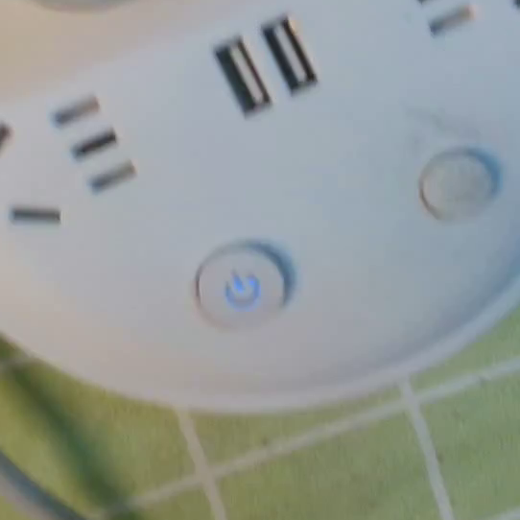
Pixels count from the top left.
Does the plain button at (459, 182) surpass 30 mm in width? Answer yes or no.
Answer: No
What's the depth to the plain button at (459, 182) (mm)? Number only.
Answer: 163
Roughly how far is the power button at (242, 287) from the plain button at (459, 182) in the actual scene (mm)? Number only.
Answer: 45
